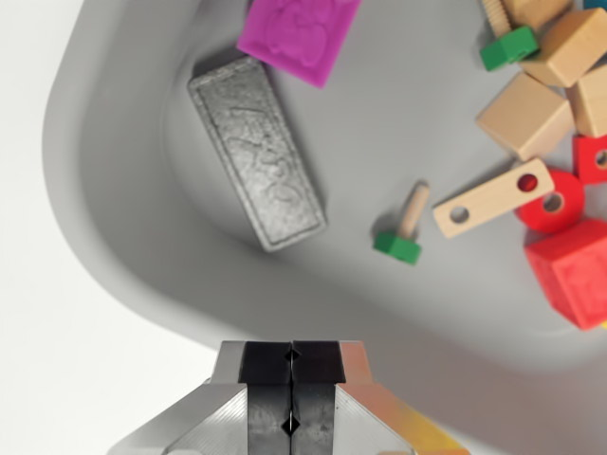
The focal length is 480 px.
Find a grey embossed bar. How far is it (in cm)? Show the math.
Position in the image: (255, 152)
Edges: (219, 66), (301, 239)
Size in the image = sqrt((301 - 219)^2 + (239 - 66)^2) = 191 px
True size: about 12.6 cm
Depth = focal length * true size / size in the image = 480 * 12.6 / 191 = 31.7 cm
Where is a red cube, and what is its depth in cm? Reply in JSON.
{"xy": [575, 275], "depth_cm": 34.0}
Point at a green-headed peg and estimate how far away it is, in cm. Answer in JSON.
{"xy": [404, 232], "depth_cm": 35.2}
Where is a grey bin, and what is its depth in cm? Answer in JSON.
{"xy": [114, 227], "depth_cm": 25.8}
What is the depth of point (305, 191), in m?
0.329
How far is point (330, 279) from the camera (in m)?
0.374
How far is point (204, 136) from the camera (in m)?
0.334
